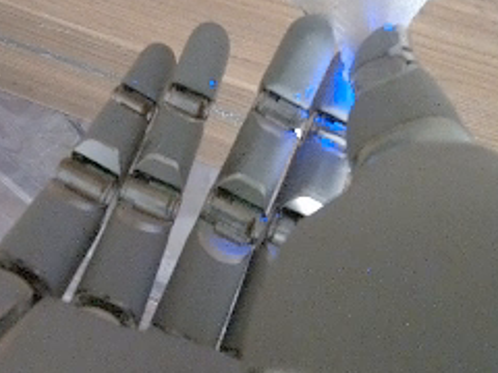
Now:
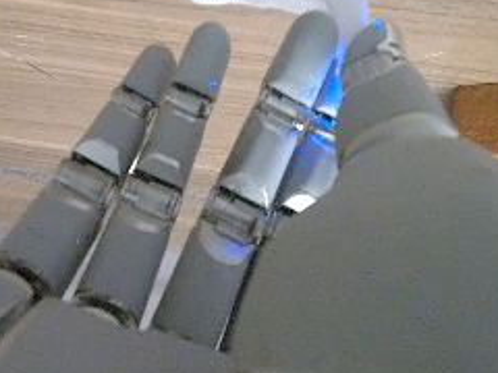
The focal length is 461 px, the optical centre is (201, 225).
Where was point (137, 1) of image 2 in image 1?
out of view
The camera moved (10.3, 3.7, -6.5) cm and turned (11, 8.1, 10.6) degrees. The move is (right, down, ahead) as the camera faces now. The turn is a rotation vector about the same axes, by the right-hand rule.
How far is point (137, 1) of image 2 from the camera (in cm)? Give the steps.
In image 1: out of view, so can't triangulate
Depth ≈ 23.0 cm
